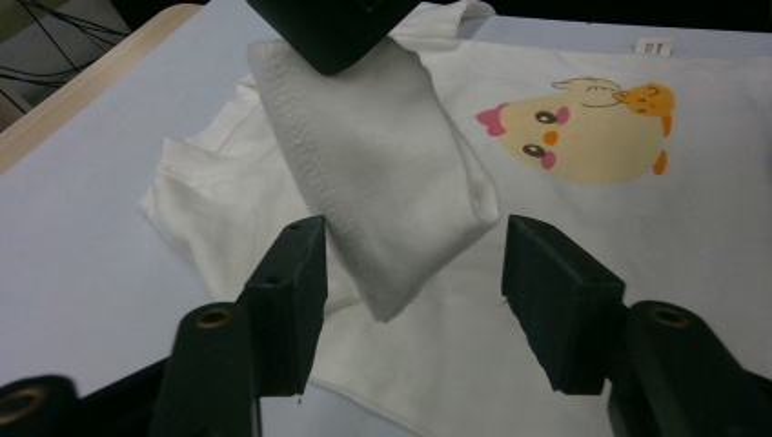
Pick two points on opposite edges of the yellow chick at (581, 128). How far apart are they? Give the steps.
True size ≈ 11.1 cm
Opposite edges: (477, 119), (667, 137)
Apparent size = sqrt((667 - 477)^2 + (137 - 119)^2) = 191 px
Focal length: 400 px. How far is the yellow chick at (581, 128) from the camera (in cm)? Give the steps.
Distance = focal length * true size / apparent size = 400 * 11.1 / 191 = 23.2 cm
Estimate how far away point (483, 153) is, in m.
0.24
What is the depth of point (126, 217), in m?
0.26
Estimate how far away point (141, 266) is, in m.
0.23
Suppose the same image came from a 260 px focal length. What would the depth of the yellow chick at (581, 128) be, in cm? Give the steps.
Distance = focal length * true size / apparent size = 260 * 11.1 / 191 = 15.1 cm
